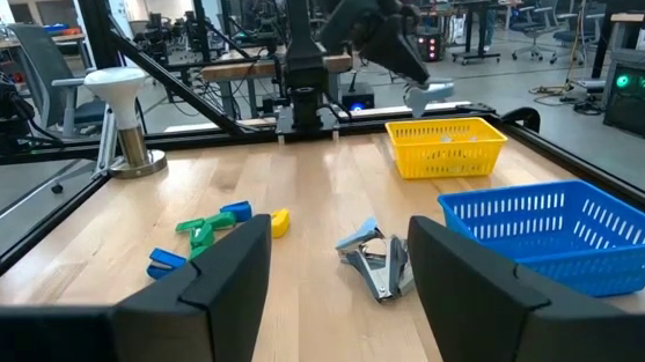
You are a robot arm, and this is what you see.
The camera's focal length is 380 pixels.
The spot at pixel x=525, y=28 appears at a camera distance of 13.3 ft.
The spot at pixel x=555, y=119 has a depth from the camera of 10.8 ft.
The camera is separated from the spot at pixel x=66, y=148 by 2.4 ft.
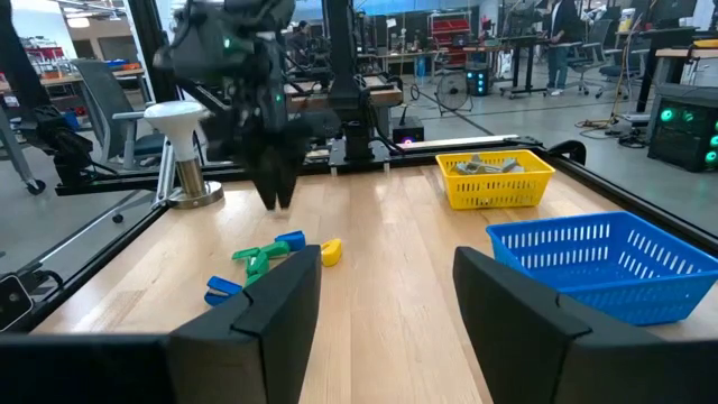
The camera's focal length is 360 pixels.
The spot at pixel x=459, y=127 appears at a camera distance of 10.8 ft.
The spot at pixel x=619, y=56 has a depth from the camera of 12.6 ft.
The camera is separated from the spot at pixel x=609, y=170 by 8.7 ft.
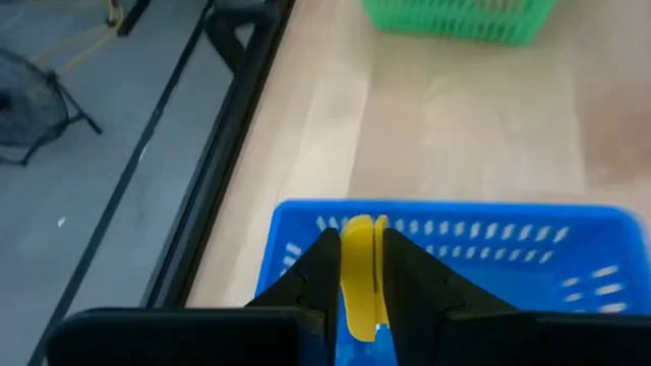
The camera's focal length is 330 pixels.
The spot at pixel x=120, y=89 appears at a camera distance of 6.2 ft.
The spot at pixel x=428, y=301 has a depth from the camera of 0.2 ft.
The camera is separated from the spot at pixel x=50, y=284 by 4.5 ft.
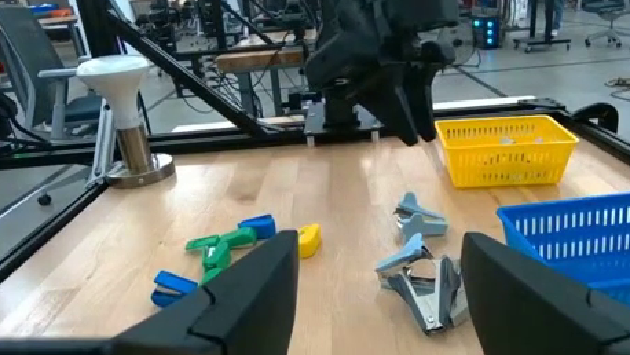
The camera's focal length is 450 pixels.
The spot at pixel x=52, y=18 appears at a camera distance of 11.5 ft.
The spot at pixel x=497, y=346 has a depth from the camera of 0.3 ft.
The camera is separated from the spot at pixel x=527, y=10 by 13.1 ft.
